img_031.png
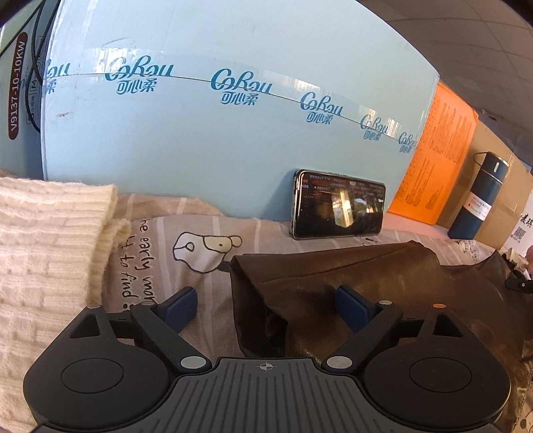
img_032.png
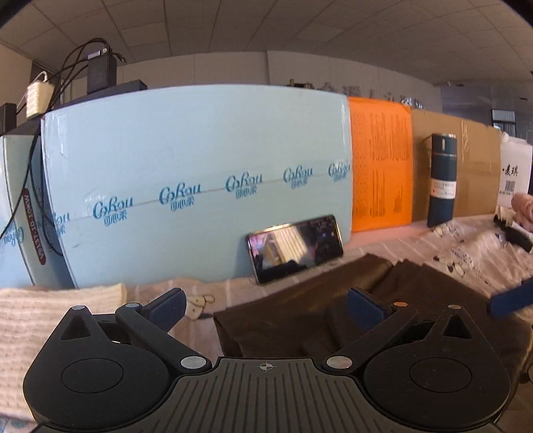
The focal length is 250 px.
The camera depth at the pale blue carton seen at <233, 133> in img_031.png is 20.3 cm.
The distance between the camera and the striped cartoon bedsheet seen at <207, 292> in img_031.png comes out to 15.4 cm.
